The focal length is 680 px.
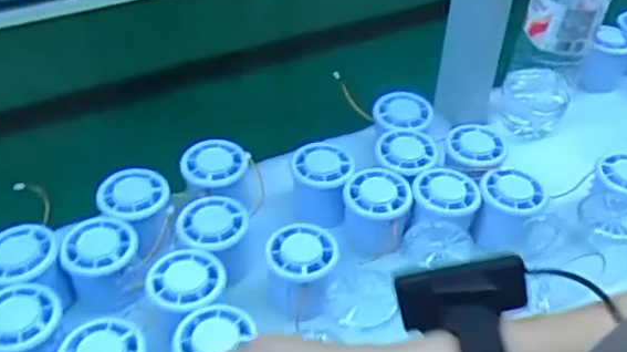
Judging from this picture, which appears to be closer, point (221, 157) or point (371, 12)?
point (221, 157)

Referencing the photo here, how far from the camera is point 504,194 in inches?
22.10

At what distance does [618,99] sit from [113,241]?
57.2 cm

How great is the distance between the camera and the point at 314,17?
1.064 m

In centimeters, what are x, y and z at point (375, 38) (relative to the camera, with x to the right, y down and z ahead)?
(7.8, -17.4, 85.7)

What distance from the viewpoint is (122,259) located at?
1.674 ft

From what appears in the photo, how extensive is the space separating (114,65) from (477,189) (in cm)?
63.7

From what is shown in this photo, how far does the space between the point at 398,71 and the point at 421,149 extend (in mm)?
344

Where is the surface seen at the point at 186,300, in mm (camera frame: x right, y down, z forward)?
(-90, 88, 481)

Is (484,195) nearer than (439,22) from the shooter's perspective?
Yes

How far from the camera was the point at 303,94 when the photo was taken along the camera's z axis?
0.891 m

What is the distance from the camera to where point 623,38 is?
76.5cm

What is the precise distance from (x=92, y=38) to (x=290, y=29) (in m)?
0.294

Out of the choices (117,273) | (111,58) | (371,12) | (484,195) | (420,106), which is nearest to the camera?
(117,273)

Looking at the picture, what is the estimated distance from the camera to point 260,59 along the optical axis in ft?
2.804

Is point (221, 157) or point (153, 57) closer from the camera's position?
point (221, 157)

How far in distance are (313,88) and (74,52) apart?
347 mm

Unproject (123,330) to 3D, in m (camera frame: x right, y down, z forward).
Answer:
(-0.128, 0.104, 0.460)

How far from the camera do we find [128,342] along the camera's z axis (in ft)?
1.488

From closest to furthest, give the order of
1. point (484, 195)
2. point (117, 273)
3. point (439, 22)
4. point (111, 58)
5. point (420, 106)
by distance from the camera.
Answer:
1. point (117, 273)
2. point (484, 195)
3. point (420, 106)
4. point (439, 22)
5. point (111, 58)

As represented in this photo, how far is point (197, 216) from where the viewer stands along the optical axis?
53.8 cm

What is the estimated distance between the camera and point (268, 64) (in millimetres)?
856

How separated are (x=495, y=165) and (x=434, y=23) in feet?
1.097
